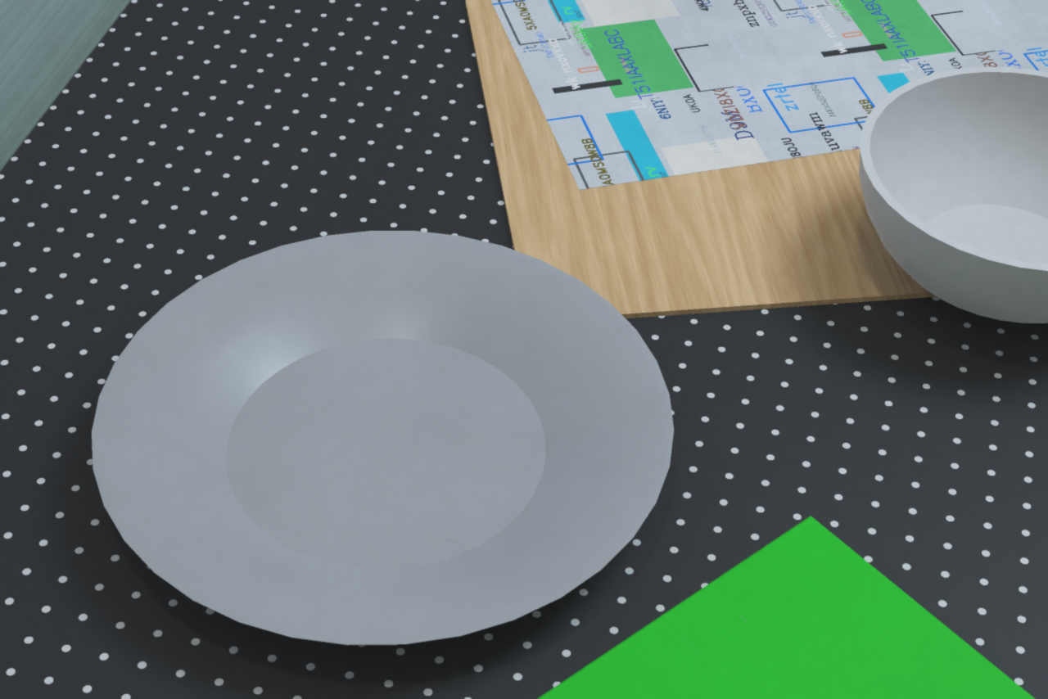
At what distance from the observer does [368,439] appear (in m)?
0.50

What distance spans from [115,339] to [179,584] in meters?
0.12

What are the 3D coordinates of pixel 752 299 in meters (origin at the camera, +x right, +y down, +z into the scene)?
(0.072, -0.016, 0.554)

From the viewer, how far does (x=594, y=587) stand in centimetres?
47.0

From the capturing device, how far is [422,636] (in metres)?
0.43

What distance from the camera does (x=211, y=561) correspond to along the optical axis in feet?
1.49

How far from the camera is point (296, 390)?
0.51 m

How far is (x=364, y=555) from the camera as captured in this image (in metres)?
0.47

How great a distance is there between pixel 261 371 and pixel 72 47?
0.55 meters

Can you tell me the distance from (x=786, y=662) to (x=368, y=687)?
10.5cm

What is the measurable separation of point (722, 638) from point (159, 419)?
170 millimetres

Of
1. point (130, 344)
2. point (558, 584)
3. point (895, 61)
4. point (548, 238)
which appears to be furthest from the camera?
point (895, 61)

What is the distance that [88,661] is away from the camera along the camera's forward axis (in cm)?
44.8

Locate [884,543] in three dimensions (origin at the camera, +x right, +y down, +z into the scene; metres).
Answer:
(0.099, 0.053, 0.484)

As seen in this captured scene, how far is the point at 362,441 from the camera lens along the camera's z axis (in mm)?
499

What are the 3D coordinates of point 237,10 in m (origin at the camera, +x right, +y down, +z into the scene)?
(-0.109, -0.129, 0.671)

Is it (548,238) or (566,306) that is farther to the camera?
(548,238)

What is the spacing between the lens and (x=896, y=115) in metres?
0.57

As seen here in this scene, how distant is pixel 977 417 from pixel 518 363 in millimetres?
136

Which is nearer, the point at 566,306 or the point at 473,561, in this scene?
the point at 473,561

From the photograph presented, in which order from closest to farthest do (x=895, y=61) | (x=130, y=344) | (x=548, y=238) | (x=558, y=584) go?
(x=558, y=584) → (x=130, y=344) → (x=548, y=238) → (x=895, y=61)

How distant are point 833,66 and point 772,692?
299 mm
